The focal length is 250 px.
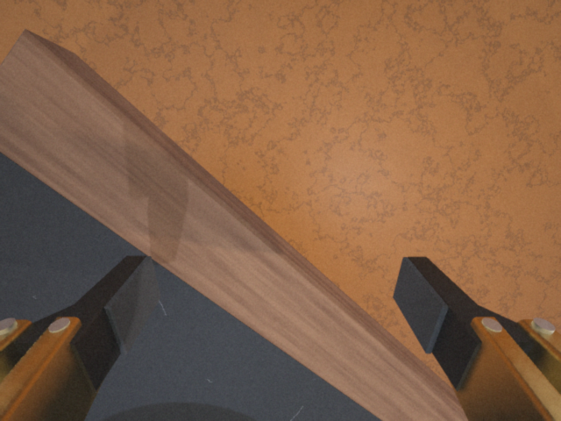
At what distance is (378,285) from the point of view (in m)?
0.91

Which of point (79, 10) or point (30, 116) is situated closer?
point (30, 116)

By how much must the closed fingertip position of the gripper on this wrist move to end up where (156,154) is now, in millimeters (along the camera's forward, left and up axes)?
(-2, 53, 54)

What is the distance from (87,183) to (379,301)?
0.99m

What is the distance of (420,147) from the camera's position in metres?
0.79

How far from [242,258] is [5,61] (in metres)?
0.12

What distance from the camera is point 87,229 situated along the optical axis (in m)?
0.11

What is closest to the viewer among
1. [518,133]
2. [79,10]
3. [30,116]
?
[30,116]

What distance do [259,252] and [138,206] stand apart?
0.06m

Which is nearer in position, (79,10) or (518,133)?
(79,10)

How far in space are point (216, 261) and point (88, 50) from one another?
857mm

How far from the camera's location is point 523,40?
0.73m

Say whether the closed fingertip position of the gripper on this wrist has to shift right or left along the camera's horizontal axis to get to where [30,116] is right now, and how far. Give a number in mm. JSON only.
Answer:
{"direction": "left", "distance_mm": 101}

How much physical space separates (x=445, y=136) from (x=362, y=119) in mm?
278

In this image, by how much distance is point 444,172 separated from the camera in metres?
0.81

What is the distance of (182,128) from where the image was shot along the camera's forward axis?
0.73 metres

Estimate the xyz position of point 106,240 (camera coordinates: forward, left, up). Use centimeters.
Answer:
(11.6, 8.1, -1.4)

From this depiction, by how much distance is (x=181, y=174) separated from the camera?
0.11m

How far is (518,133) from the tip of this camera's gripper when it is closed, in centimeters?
106.6

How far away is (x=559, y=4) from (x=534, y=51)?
127 millimetres

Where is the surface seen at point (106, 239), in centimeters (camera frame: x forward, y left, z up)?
(11.6, 8.1, -1.4)

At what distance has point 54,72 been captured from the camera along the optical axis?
0.10m

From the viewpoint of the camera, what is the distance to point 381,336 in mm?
148

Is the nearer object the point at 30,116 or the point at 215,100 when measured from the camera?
the point at 30,116

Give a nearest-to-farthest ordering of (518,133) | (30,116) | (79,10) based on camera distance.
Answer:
(30,116)
(79,10)
(518,133)

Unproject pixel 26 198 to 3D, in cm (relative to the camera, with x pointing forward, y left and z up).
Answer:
(10.9, 11.1, 0.5)
